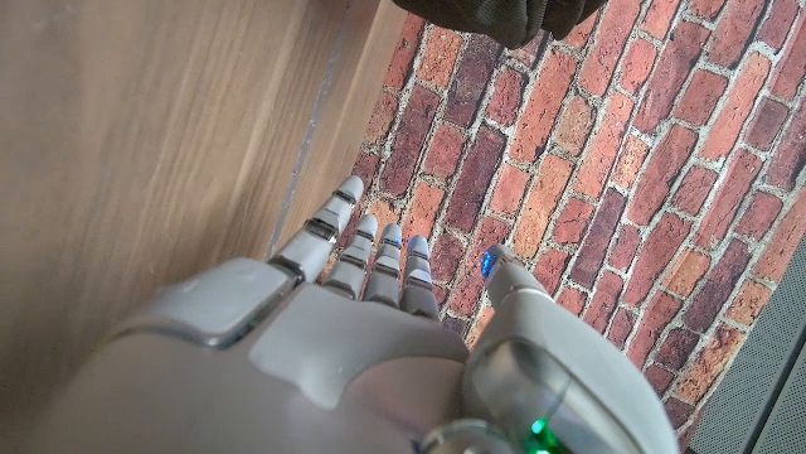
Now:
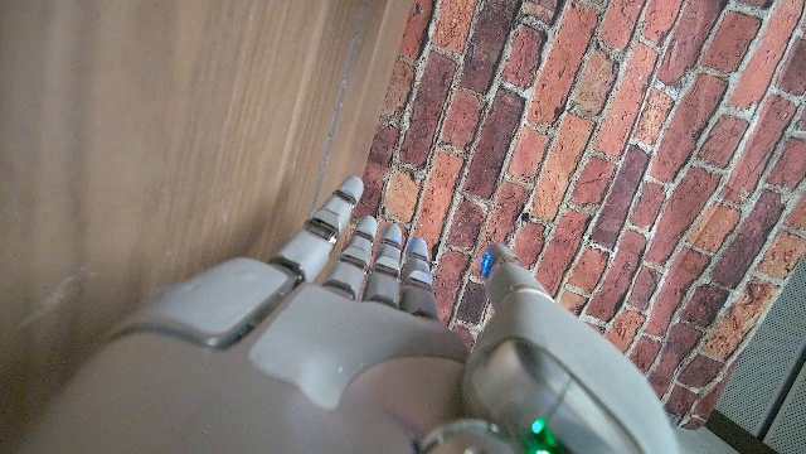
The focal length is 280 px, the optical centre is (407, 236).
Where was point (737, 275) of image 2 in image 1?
[707, 320]
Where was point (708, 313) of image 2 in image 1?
[680, 356]
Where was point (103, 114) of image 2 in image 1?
out of view
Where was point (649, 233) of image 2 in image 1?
[625, 275]
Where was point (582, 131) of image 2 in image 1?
[562, 171]
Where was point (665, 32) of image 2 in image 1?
[640, 83]
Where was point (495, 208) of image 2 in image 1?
[475, 242]
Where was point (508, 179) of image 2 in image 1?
[489, 214]
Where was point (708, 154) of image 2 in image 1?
[680, 201]
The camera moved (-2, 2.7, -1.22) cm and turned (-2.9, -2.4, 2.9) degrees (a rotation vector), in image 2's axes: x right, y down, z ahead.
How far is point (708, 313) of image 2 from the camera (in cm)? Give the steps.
In image 1: (680, 356)
Lens distortion: small, but non-square pixels can throw off triangulation
Depth by eye ≈ 61.4 cm
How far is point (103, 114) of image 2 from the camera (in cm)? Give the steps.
In image 1: out of view, so can't triangulate
Depth by eye ≈ 7.0 cm
